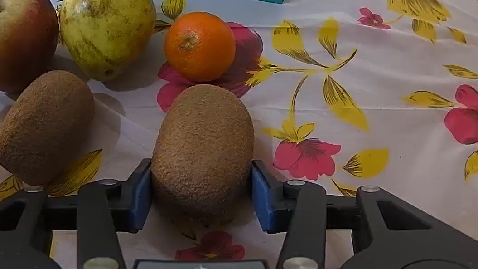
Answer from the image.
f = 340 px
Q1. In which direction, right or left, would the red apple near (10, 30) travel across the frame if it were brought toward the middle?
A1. right

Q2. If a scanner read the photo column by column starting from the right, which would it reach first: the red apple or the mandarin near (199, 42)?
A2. the mandarin

